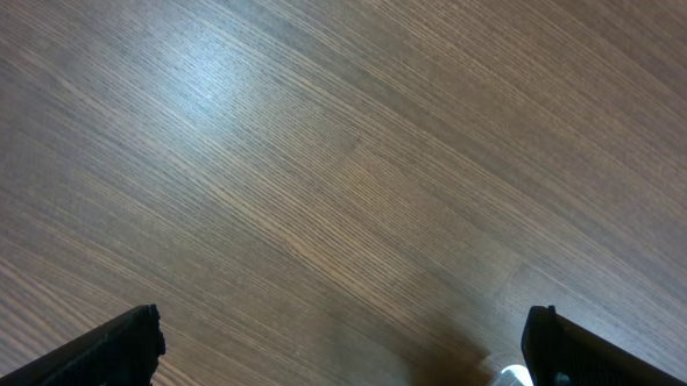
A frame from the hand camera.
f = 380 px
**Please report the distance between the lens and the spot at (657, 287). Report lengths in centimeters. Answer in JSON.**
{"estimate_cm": 31.5}

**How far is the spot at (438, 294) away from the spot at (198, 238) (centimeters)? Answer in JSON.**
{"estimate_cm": 19.0}

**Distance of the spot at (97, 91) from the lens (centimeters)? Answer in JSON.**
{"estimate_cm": 27.2}

